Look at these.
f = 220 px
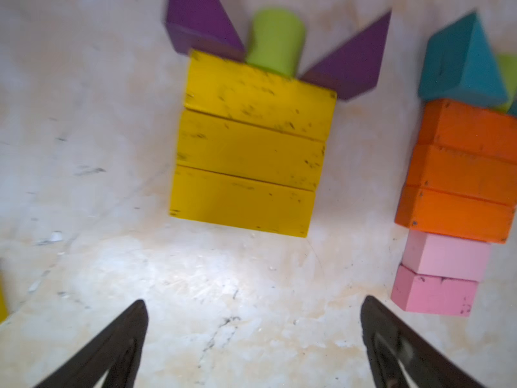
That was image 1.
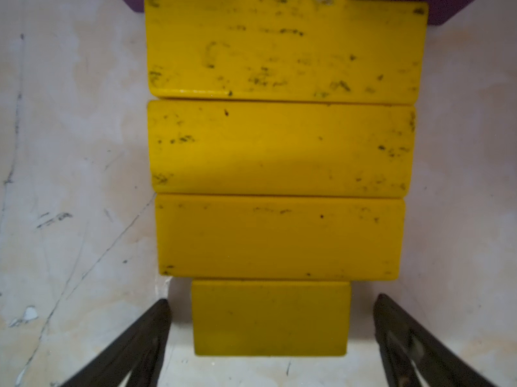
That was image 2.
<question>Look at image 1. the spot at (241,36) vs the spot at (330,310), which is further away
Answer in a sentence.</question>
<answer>From the camera's viewpoint, the farther of the spot at (241,36) and the spot at (330,310) is the spot at (330,310).</answer>
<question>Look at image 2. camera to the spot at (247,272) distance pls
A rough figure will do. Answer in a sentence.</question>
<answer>In camera coordinates, the spot at (247,272) has a depth of 8 centimetres.</answer>
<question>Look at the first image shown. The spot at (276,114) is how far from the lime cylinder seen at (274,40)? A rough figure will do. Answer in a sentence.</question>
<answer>The distance of the lime cylinder seen at (274,40) from the spot at (276,114) is about 4 centimetres.</answer>
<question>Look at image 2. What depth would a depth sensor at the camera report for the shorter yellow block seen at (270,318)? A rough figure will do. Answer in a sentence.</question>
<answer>The distance between the camera and the shorter yellow block seen at (270,318) comes out to 8 centimetres.</answer>
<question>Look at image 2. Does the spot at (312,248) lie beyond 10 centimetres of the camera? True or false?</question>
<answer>False</answer>
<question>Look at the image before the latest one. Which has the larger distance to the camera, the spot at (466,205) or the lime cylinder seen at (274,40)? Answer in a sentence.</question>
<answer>For the spot at (466,205) versus the lime cylinder seen at (274,40), the deeper object is the spot at (466,205).</answer>
